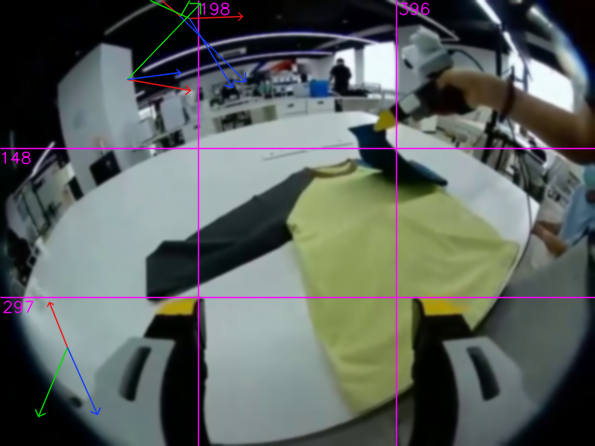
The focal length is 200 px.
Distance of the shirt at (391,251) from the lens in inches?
Approximately 10 inches.
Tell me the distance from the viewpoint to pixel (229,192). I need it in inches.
I'd say 17 inches.
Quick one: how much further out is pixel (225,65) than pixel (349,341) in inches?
Depth difference is 157 inches.
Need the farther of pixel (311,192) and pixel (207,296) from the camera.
Farther: pixel (311,192)
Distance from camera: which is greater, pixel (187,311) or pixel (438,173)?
Pixel (438,173) is more distant.
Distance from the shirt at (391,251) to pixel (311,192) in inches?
My estimate is 7 inches.
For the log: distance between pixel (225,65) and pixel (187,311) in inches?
Looks like 261 inches.
